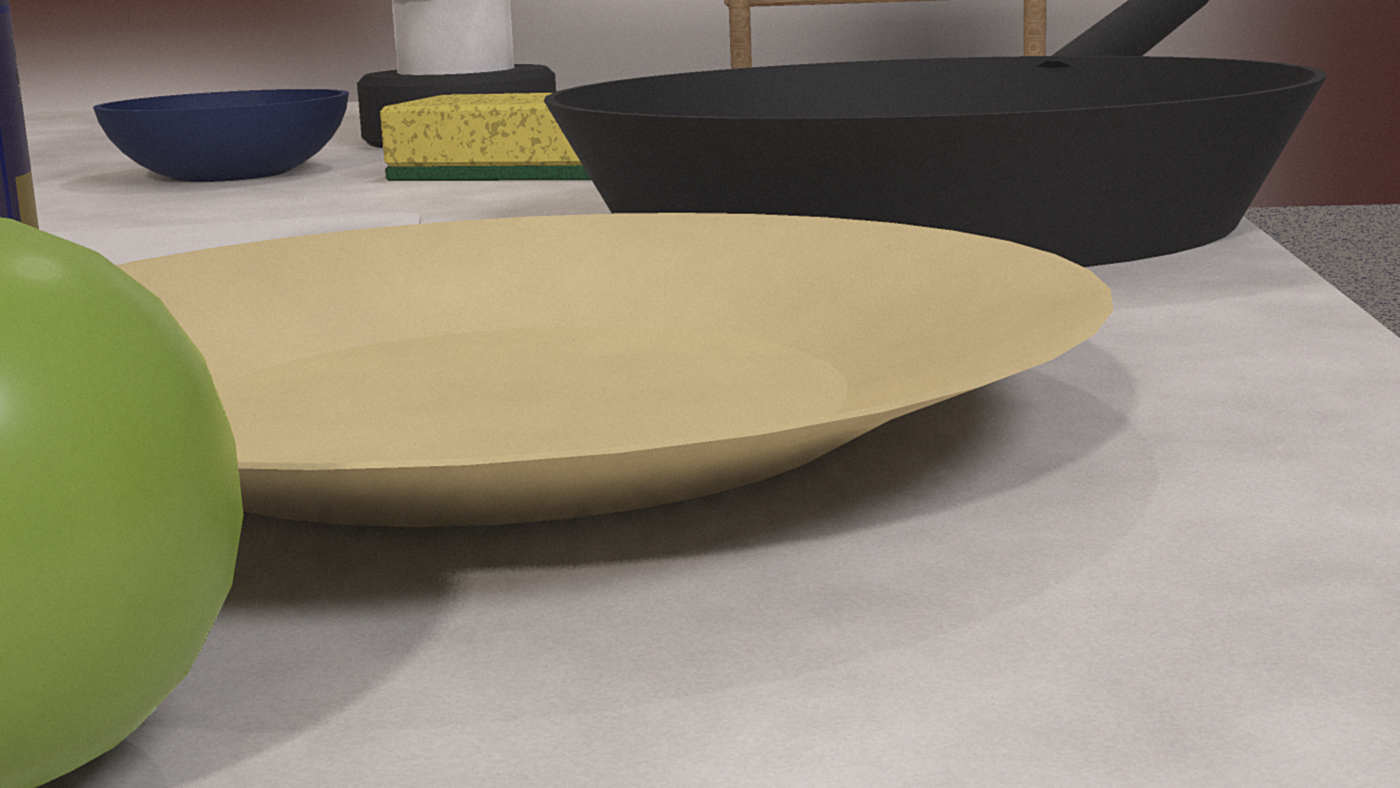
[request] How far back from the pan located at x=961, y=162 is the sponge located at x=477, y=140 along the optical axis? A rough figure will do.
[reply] 27 cm.
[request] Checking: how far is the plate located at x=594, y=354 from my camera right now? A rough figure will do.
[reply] 37 cm.
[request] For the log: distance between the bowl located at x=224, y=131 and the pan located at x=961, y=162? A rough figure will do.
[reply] 39 cm.
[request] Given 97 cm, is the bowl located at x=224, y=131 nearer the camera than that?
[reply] Yes.
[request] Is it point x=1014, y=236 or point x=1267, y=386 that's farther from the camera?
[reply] Point x=1014, y=236.
